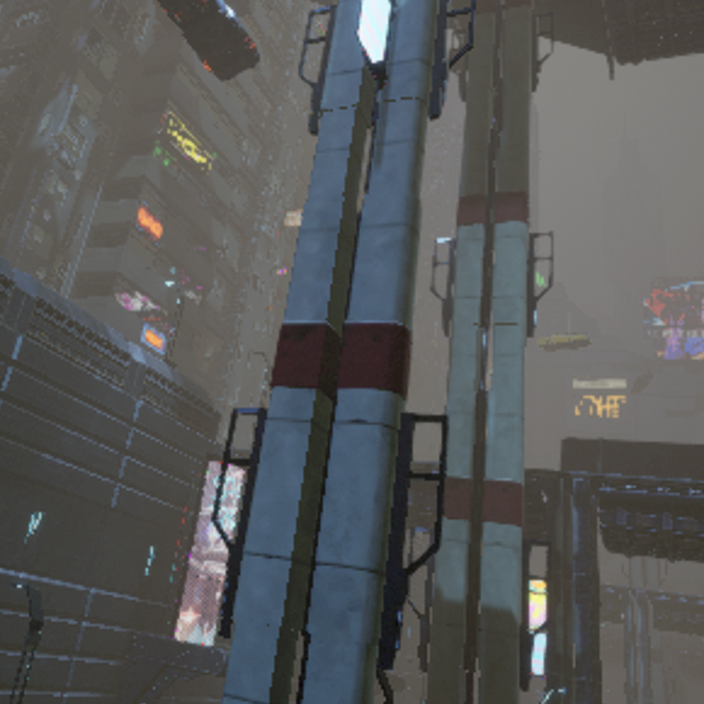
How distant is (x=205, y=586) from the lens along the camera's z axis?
31.2 meters

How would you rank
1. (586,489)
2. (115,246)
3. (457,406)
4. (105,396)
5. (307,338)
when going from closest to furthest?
(307,338) < (457,406) < (105,396) < (586,489) < (115,246)

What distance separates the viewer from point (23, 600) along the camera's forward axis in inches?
868

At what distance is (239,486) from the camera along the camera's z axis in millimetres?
33042

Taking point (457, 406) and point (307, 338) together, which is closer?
point (307, 338)

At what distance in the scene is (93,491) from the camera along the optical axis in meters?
24.6

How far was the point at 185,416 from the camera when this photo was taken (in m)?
30.6

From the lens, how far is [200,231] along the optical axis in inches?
1881

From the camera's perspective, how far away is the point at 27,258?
35927 mm

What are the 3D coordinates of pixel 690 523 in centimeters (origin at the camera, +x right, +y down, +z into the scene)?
(1053, 512, 2711)

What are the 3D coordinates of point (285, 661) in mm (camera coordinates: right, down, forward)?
(-1011, 4217, 11648)

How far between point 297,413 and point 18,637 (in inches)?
564

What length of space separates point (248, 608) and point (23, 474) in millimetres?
12769

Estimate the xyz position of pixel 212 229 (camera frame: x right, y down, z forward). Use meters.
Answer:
(-9.09, -8.03, 48.74)

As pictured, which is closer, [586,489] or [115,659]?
[115,659]

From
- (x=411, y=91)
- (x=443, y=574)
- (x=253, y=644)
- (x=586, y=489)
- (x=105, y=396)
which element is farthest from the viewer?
(x=586, y=489)

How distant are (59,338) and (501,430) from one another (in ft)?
43.8

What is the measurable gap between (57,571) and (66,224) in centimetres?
2054

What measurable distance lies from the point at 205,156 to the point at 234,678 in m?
40.4

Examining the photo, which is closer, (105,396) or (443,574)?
(443,574)

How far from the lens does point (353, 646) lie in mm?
11053

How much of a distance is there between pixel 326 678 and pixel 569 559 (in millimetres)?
21137

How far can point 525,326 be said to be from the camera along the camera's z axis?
23.8 meters
